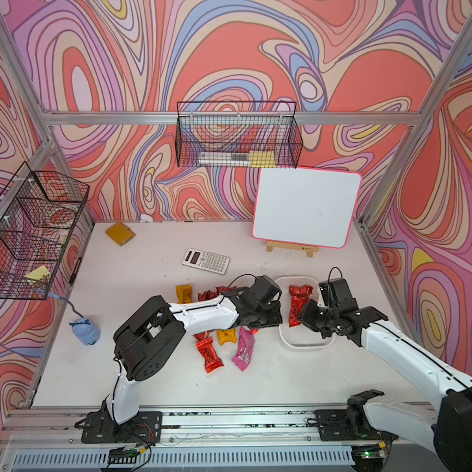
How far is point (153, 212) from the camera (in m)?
1.231
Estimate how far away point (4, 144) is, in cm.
77.2
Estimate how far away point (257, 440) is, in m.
0.738
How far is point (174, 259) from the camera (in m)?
1.091
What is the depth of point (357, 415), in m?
0.659
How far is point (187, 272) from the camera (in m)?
1.063
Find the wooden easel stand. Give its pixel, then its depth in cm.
(311, 251), 107.6 cm
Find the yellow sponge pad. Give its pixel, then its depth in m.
(119, 232), 1.181 m
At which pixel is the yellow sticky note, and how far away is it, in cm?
(41, 272), 72.7 cm
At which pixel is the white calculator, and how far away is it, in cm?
(201, 260), 108.2 cm
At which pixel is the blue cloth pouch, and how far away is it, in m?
(87, 332), 0.842 m
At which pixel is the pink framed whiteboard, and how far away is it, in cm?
(310, 206), 104.2 cm
